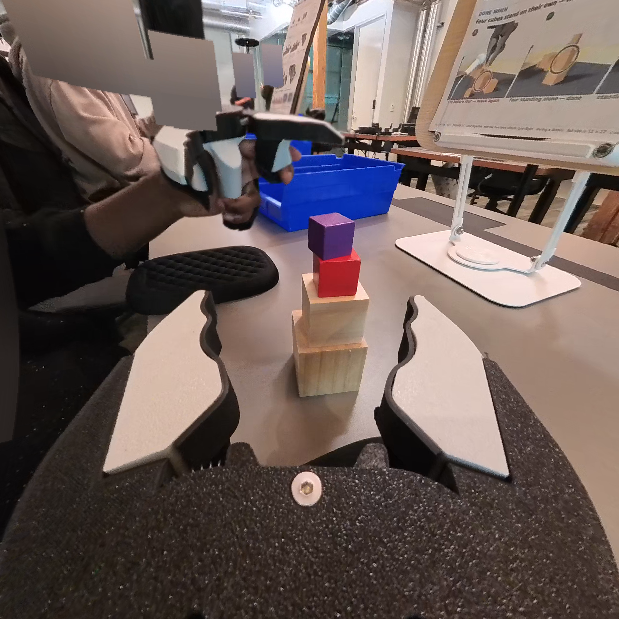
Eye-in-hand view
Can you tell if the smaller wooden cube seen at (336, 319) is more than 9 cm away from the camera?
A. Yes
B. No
A. Yes
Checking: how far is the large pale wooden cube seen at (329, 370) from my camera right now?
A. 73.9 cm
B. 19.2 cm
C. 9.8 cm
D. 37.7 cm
B. 19.2 cm
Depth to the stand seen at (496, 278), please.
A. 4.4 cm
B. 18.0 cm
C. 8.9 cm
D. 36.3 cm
D. 36.3 cm
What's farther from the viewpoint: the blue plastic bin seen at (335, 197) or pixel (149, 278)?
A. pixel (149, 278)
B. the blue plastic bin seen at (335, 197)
B. the blue plastic bin seen at (335, 197)
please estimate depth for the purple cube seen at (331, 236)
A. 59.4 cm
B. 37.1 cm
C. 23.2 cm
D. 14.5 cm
D. 14.5 cm
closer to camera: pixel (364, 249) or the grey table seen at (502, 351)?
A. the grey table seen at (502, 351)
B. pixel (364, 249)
A. the grey table seen at (502, 351)
